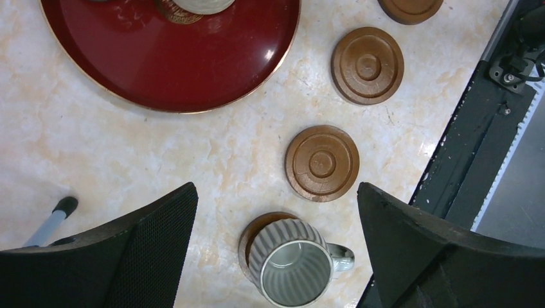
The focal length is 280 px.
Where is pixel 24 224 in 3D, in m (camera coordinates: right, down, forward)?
(-0.311, 0.087, 0.338)

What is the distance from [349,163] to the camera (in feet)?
1.32

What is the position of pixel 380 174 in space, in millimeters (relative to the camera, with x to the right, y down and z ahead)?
(158, 32, 422)

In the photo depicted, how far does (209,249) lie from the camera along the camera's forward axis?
382 mm

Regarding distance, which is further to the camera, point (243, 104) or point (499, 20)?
point (499, 20)

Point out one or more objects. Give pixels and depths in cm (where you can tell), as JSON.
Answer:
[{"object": "ribbed grey cup", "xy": [296, 269], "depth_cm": 38.3}, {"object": "coaster", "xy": [254, 235]}]

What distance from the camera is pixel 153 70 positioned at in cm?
34.9

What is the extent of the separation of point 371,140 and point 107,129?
0.36 metres

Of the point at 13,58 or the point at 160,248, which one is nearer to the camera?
the point at 160,248

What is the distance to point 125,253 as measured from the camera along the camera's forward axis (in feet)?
0.25

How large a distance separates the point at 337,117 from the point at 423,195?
0.19 meters

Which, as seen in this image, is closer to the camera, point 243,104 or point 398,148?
point 243,104

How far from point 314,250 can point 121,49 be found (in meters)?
0.35

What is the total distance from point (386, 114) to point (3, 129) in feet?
1.64

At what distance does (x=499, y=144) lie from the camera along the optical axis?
0.45 metres

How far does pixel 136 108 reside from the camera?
0.35 meters

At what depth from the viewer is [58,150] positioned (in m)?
0.34

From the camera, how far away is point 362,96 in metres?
0.40
